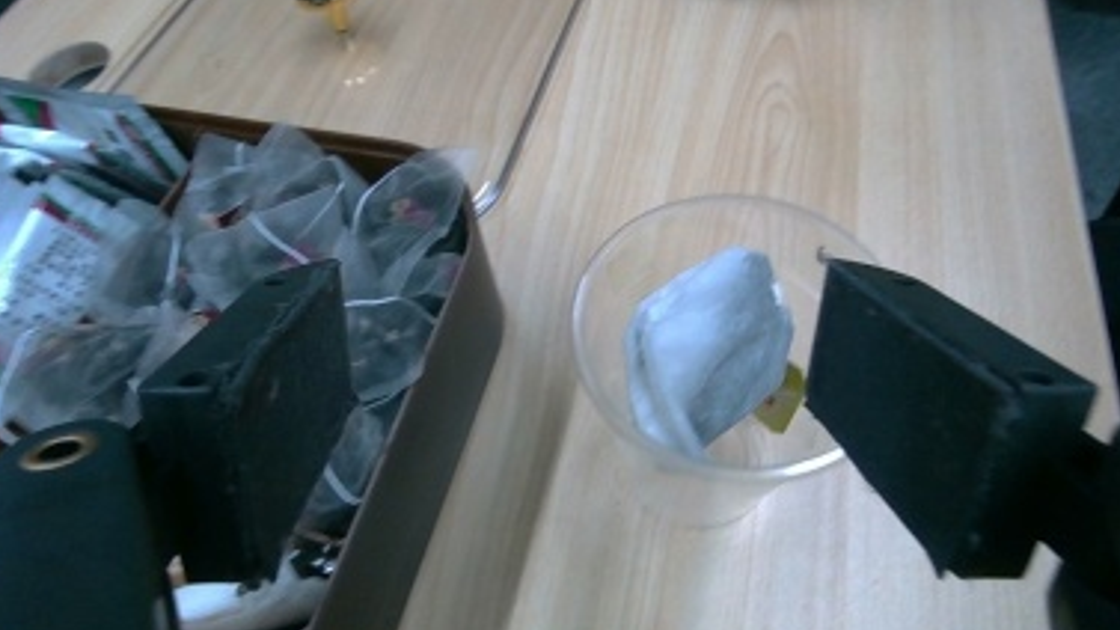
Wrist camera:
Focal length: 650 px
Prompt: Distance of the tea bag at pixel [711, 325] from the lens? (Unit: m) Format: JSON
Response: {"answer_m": 0.149}

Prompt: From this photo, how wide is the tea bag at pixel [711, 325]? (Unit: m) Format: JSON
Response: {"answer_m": 0.044}

